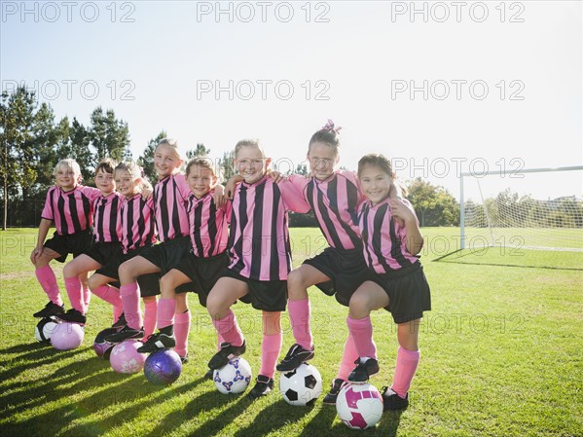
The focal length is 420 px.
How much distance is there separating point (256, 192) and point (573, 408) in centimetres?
292

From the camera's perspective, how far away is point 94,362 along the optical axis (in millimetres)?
4182

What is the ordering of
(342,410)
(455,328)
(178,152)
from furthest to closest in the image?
(455,328) → (178,152) → (342,410)

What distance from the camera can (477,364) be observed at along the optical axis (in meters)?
3.95

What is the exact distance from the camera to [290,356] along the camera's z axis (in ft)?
10.4

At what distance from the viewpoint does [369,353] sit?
310cm

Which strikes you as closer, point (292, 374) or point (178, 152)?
point (292, 374)

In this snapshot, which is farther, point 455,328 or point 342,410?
point 455,328

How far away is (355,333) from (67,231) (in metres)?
4.16

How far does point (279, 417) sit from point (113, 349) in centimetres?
185

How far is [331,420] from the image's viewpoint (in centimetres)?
294

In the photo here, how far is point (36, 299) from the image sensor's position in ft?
22.3

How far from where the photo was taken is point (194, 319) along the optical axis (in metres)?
5.94

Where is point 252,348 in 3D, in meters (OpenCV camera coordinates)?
(-0.42, 1.40, 4.51)

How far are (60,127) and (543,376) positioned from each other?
46781 millimetres

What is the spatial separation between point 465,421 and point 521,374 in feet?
3.85

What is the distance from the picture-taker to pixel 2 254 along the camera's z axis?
1322cm

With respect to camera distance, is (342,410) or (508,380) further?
(508,380)

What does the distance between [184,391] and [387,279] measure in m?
1.90

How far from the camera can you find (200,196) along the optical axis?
13.2 feet

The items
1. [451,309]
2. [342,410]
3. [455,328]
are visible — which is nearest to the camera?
[342,410]

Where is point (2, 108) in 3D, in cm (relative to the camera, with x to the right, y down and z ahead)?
(-1993, -758, 2890)

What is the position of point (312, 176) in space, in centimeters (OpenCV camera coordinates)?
(18, -35, 354)
